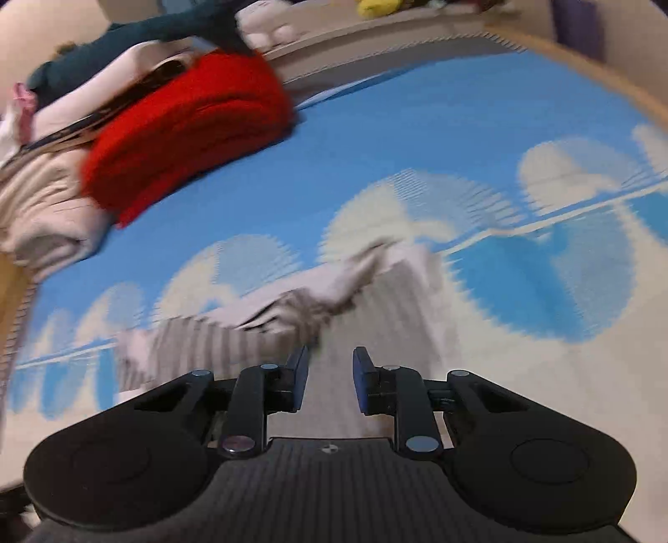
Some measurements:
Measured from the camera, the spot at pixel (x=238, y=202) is 56 cm away.
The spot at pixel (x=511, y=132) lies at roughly 41 cm from the camera.
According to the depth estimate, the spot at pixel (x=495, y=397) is 7 cm from the camera.
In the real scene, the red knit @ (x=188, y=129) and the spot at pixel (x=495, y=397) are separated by 75 cm, point to point.
